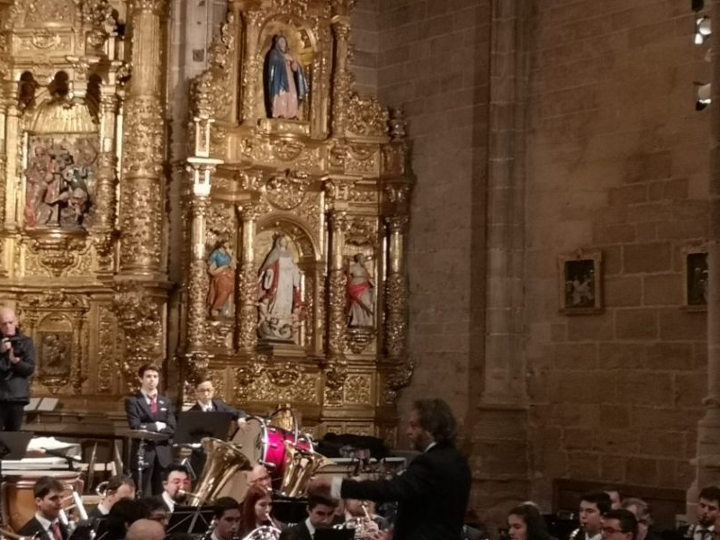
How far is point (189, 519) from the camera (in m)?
10.086
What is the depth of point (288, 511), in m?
10.844
